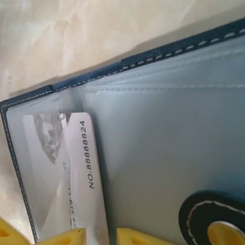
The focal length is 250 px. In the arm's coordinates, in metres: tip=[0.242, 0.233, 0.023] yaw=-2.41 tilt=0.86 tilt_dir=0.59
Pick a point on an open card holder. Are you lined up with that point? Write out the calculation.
Open card holder: at (164, 136)
Going straight down, the gripper lands at: (113, 233)
Offset right in the picture ≈ 0.016 m
Offset up in the picture ≈ 0.042 m
Picture right, in the arm's axes = (cos(yaw), sin(yaw)) = (cos(-2.41), sin(-2.41)) = (-0.744, -0.668)
Picture up, in the arm's axes = (-sin(yaw), cos(yaw)) = (0.668, -0.744)
Move = offset right * picture right + offset up * picture up = 0.016 * (-0.744, -0.668) + 0.042 * (0.668, -0.744) = (0.016, -0.042) m
Goal = tip + move = (0.242, 0.233) + (0.016, -0.042) = (0.258, 0.191) m
Distance to move = sqrt(0.016^2 + (-0.042)^2) = 0.045 m
Lined up (within 0.02 m)? 0.045 >= 0.02, so no
